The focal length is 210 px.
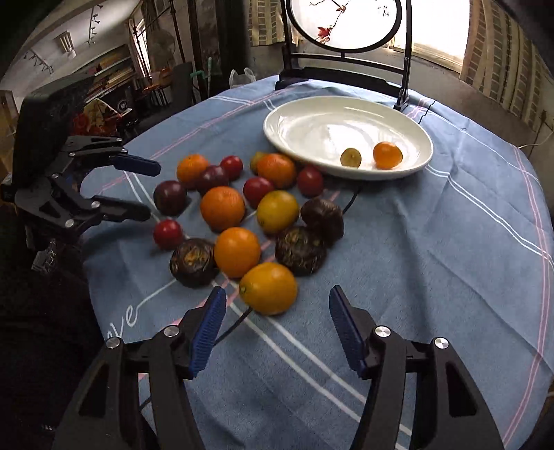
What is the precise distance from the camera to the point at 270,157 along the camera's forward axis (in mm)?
227

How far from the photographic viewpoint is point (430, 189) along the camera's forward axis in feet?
0.716

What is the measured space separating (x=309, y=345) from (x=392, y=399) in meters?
0.101

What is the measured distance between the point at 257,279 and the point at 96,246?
0.223m

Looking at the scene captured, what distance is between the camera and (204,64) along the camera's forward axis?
4.364ft

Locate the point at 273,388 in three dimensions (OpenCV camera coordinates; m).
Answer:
(-0.003, 0.103, 0.117)

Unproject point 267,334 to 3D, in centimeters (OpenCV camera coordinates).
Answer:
(-0.8, 7.1, 14.3)

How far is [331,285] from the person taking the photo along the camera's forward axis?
0.163 meters

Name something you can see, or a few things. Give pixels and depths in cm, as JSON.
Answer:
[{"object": "yellow-orange citrus", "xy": [268, 288], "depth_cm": 13.4}]

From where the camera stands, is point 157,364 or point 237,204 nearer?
point 157,364

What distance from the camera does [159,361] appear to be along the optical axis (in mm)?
55

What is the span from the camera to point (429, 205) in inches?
7.95

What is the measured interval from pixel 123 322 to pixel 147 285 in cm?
4.3

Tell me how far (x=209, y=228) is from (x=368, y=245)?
0.513ft

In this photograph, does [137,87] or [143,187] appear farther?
[137,87]

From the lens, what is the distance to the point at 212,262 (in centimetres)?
16.7

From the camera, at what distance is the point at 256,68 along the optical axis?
51.81 inches

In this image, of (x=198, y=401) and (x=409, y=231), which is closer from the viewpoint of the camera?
(x=198, y=401)
